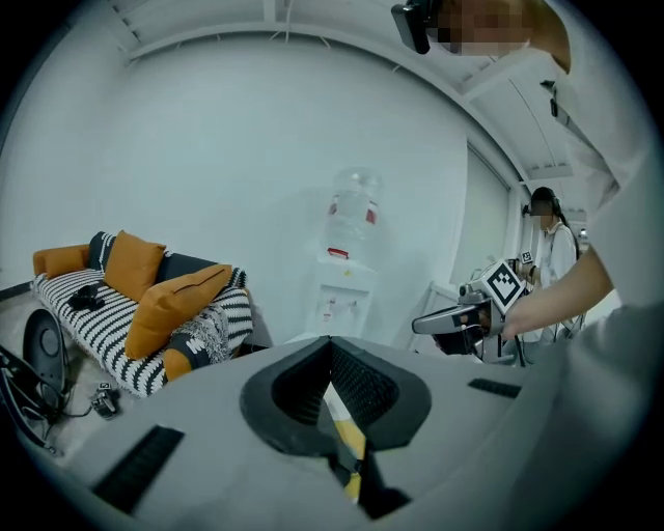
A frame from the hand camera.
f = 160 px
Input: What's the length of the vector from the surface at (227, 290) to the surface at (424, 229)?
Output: about 56.5 in
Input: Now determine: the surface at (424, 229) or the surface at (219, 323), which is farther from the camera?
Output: the surface at (424, 229)
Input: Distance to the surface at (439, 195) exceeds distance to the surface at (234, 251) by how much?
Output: about 8.5 in
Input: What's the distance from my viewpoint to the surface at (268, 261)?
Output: about 37.5 in
